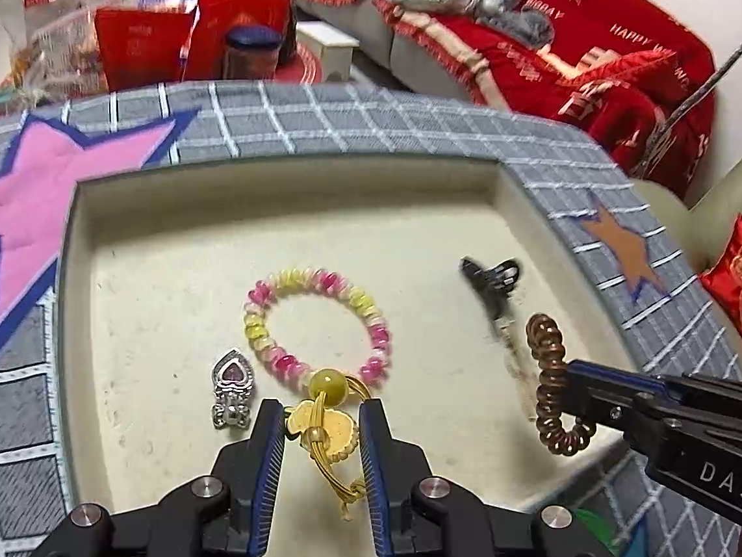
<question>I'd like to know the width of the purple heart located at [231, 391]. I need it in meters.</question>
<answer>0.018</answer>
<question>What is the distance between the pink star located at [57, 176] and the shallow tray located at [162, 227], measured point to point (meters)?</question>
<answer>0.103</answer>
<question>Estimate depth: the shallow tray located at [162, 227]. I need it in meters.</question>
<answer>0.209</answer>
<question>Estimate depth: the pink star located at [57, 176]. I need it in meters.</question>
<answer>0.220</answer>
